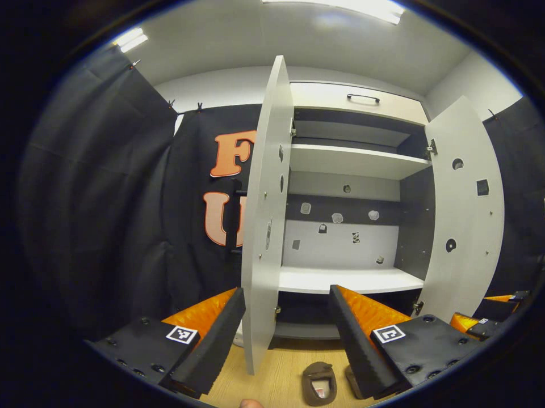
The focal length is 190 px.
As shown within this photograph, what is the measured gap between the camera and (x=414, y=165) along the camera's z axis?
0.456m

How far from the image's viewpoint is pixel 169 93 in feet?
3.820

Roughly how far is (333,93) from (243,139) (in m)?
0.621

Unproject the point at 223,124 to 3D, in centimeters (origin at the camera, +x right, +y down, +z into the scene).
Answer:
(-31.8, -57.0, 102.8)

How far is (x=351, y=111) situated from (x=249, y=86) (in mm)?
1035

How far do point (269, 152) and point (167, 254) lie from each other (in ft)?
2.931

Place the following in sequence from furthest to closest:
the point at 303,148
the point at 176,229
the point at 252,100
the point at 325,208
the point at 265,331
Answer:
the point at 252,100 > the point at 176,229 > the point at 325,208 > the point at 303,148 > the point at 265,331

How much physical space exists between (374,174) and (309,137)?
0.338 meters

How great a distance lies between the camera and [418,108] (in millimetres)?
414

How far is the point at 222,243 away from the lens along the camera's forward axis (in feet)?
2.928

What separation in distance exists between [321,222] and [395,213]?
34.0cm

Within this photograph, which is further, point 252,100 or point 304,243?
point 252,100

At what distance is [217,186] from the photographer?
936mm

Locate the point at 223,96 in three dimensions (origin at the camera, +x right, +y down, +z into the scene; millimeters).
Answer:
(-394, -926, 1120)

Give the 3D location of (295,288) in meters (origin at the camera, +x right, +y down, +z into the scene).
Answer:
(0.058, 0.259, 0.435)

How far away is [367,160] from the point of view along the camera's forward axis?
51.0 cm

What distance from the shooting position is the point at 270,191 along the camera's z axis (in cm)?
28.8

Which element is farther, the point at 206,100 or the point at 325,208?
the point at 206,100

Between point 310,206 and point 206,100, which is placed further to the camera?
point 206,100

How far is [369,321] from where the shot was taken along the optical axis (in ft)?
0.246

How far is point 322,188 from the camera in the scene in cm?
72.1

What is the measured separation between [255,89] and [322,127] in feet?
2.805

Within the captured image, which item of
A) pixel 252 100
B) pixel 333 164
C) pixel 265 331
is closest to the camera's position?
pixel 265 331
